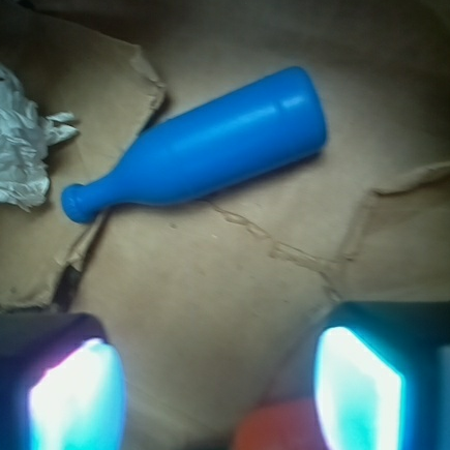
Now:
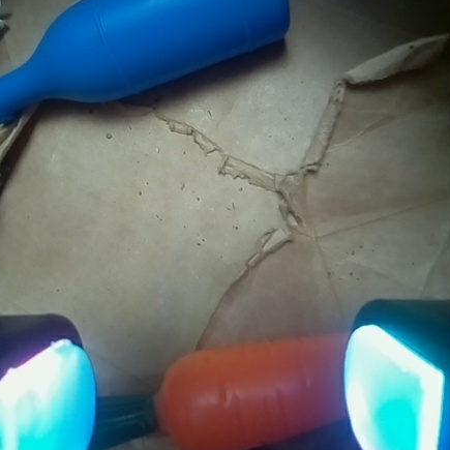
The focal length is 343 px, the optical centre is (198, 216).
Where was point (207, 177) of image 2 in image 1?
[260, 259]
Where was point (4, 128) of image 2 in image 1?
[85, 225]
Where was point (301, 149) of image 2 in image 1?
[339, 235]
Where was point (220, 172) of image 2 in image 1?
[271, 255]
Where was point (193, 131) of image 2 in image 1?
[246, 222]
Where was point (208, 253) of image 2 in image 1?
[264, 324]
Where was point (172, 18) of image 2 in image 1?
[230, 146]
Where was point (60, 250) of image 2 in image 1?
[136, 322]
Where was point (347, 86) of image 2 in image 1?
[378, 195]
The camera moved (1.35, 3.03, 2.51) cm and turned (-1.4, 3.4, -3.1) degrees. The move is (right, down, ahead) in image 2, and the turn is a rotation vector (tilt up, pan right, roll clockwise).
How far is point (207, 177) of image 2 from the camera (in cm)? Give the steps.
Match in image 1: (260, 259)
Lens distortion: small
Without the rotation = (260, 259) rotated by (1.4, -3.4, 3.1) degrees = (237, 253)
Disparity in y = 253 - 177 = 76 px
Pixels from centre = 253 - 216 = 37 px
Depth = (focal length * move down - pixels from centre * move ahead) / disparity = (343 * 3.03 - 37 * 2.51) / 76 = (1039.29 - 92.87) / 76 = 946.42 / 76 = 12.5 cm
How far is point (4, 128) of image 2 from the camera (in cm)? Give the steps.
Match in image 1: (85, 225)
Lens distortion: too large to triangulate
Depth by eye ≈ 12.6 cm
